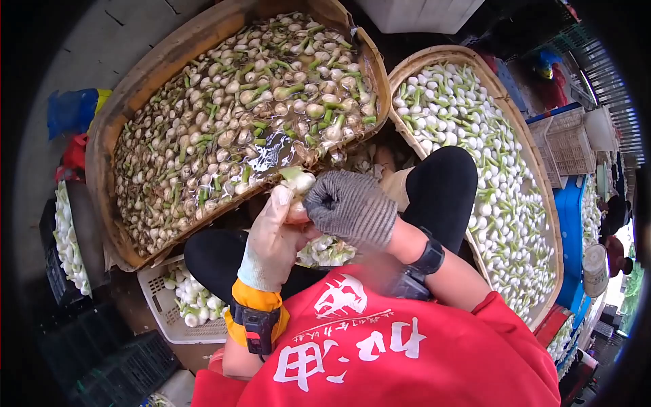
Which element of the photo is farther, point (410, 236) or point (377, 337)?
point (410, 236)

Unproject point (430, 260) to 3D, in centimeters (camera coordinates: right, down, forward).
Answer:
(12.3, 5.5, 23.4)

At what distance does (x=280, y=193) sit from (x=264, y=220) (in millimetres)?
37

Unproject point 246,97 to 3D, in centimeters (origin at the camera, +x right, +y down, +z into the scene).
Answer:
(-26.6, -37.2, 54.0)

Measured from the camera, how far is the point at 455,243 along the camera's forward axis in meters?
0.397

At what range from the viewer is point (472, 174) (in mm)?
372

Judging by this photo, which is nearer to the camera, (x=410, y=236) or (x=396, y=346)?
(x=396, y=346)

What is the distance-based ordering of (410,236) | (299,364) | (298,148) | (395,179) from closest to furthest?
(299,364) → (410,236) → (298,148) → (395,179)

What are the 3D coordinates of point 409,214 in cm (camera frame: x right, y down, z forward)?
(17.4, -0.4, 44.4)

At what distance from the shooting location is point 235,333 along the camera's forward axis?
0.246 meters

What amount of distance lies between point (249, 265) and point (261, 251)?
0.094 feet

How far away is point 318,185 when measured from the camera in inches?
9.78

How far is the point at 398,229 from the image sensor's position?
24.9 centimetres

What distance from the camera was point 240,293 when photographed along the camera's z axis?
0.793 ft

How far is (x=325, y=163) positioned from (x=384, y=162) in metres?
0.337

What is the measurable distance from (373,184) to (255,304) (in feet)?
0.695

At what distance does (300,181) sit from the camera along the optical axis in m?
0.252

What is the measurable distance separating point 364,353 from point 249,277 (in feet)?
0.536

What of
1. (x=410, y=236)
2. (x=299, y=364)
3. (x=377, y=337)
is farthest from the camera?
(x=410, y=236)

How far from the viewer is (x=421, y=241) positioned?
24.0 centimetres

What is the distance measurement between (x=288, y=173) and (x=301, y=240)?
0.322 ft

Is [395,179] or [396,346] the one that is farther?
[395,179]

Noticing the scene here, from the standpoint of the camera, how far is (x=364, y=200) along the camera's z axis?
0.221 meters
